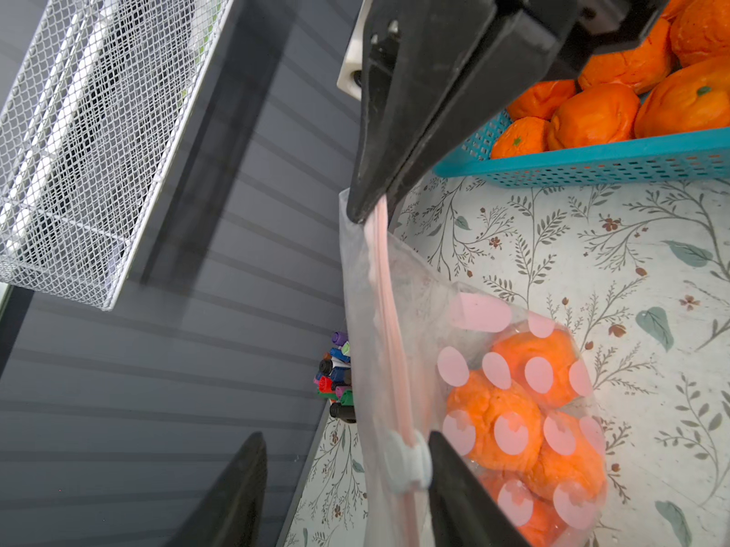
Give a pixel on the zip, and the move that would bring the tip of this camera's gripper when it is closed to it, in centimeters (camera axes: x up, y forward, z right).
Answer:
(383, 283), offset (4.7, 1.4, 1.3)

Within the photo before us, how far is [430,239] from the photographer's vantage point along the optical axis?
48.3 cm

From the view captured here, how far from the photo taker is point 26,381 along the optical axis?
322 mm

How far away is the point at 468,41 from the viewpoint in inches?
3.43

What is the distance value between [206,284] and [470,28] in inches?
16.81

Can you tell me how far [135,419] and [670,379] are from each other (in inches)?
22.55

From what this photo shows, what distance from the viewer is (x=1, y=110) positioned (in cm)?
27.6

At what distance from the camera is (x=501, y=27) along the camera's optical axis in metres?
0.086

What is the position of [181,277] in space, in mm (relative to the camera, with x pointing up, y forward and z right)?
(-5, 400, -251)

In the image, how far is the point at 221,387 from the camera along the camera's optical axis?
1.495ft

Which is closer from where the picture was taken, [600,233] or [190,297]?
[600,233]

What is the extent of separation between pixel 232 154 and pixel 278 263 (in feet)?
0.529

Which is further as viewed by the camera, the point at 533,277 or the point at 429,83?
the point at 533,277

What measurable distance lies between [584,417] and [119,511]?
22.25 inches

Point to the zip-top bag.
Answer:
(408, 304)

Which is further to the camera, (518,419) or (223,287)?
(223,287)

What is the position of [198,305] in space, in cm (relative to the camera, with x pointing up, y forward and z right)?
(-4.2, 41.8, -23.7)

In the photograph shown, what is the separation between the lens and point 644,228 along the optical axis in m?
0.296

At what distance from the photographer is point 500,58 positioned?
0.295 feet
